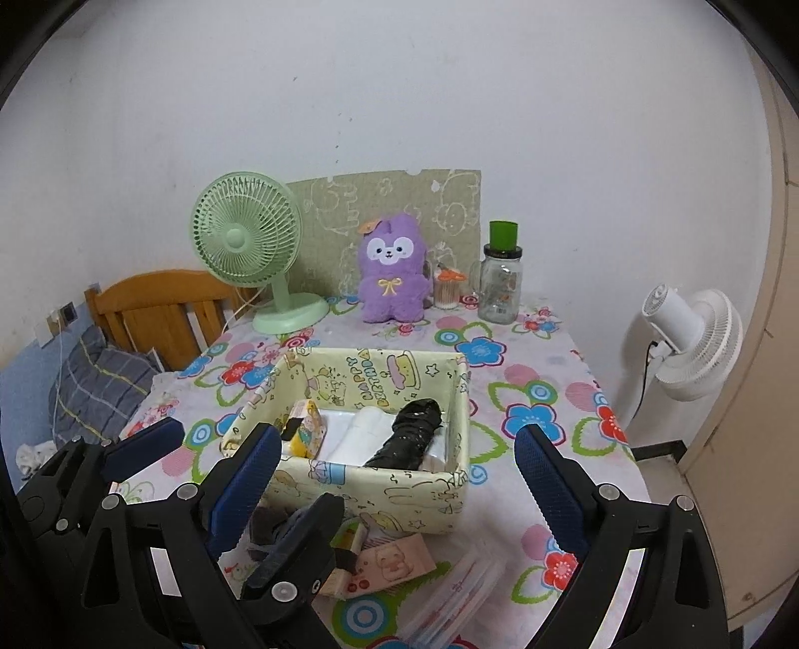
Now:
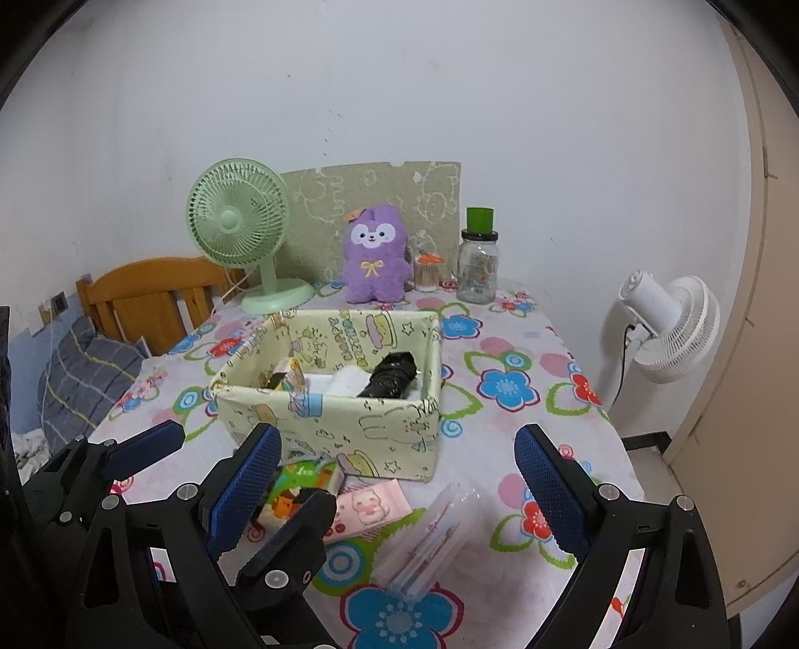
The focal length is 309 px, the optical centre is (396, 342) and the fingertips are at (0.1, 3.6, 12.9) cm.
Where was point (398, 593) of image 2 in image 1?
out of view
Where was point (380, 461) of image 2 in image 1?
[404, 519]
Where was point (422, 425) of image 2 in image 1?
[451, 495]
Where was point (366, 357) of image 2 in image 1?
[387, 397]
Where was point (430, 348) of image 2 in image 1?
[458, 400]
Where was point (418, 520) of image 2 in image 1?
[442, 577]
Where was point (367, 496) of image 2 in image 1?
[391, 552]
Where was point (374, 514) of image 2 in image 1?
[398, 571]
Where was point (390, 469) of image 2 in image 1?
[414, 526]
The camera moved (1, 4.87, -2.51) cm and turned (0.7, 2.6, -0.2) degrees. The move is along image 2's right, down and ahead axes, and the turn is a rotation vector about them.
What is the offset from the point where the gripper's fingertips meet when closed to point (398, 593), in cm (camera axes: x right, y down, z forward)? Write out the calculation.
Same point in image 1: out of view, so can't triangulate
Depth ≈ 15.6 cm
Right of the camera ≈ 0.1 cm
Down from the camera ≈ 16.9 cm
From the fingertips = (right, down, depth) - fingertips = (0.1, 16.9, 15.6) - (0.1, 3.6, 12.9) = (0.0, 13.3, 2.7) cm
If I closed now, would that point be between the fingertips? no
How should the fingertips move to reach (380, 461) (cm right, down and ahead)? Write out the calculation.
Same point in image 1: (404, 519)
Lens distortion: too large to triangulate
Depth ≈ 24.9 cm
Right of the camera ≈ -1.4 cm
Down from the camera ≈ 10.2 cm
From the fingertips = (right, down, depth) - fingertips = (-1.4, 10.2, 24.9) - (0.1, 3.6, 12.9) = (-1.5, 6.6, 12.0) cm
If I closed now, would that point be between the fingertips? no
